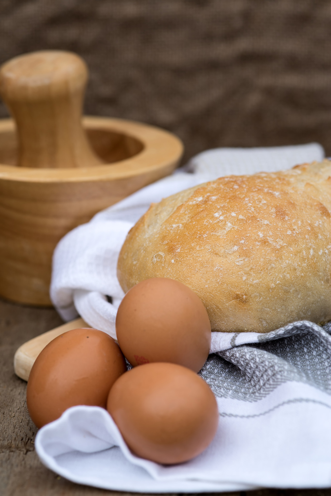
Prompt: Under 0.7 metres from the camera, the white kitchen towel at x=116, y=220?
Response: Yes

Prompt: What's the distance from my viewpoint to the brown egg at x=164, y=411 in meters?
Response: It's 0.308 metres away.

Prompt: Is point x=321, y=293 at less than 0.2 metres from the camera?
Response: No

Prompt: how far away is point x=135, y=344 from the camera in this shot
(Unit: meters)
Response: Approximately 0.340 metres.

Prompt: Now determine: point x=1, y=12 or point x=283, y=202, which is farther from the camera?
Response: Point x=1, y=12 sits farther back.

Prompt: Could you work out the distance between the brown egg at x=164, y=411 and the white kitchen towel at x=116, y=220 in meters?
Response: Estimated: 0.176 metres.

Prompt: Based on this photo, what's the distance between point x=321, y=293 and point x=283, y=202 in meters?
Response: Best guess: 0.054 metres.

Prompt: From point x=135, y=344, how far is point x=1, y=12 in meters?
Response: Best guess: 0.383 metres.

